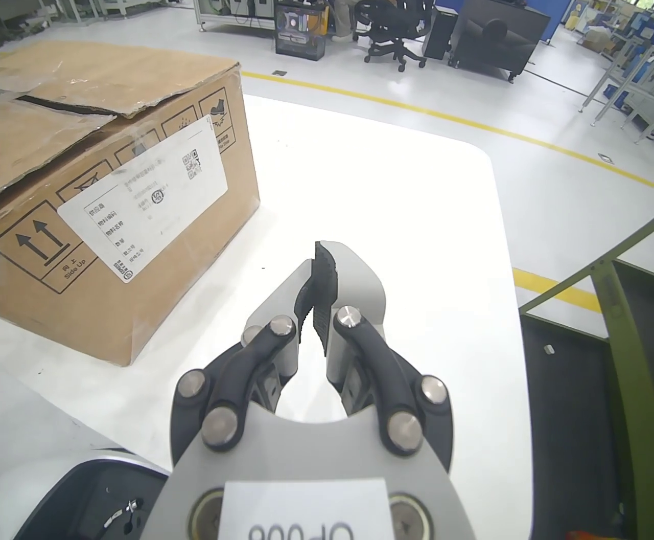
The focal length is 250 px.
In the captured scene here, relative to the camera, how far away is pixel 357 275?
3.89 inches

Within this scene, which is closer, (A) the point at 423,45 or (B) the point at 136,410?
(B) the point at 136,410

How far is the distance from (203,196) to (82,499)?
2.063 ft

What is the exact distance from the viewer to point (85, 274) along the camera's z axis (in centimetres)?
15.2

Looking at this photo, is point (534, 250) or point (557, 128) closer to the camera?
point (534, 250)

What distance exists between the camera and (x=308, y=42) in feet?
7.55

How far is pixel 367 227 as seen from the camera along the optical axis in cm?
33.1

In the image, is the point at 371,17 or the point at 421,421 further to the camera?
the point at 371,17

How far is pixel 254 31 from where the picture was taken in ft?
9.17

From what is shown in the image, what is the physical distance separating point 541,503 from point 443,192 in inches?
31.84

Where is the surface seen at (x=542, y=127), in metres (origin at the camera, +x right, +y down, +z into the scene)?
(2.011, -1.213, 1.954)

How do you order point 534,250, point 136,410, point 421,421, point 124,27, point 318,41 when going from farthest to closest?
1. point 124,27
2. point 318,41
3. point 534,250
4. point 136,410
5. point 421,421

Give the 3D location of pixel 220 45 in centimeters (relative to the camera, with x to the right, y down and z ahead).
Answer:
(-98.7, -233.6, 247.1)

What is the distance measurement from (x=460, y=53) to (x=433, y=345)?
3585mm

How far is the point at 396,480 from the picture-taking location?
53 mm

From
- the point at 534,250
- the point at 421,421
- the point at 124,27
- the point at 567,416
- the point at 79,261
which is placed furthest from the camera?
the point at 124,27

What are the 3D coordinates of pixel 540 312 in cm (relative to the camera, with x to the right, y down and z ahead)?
(96.5, 20.1, 98.0)

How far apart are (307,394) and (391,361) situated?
0.17 m

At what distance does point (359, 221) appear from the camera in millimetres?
335

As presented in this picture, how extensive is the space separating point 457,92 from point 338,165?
2678 mm

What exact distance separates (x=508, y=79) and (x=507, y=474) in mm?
3816

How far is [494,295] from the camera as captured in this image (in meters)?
0.28

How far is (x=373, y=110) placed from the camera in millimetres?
1852
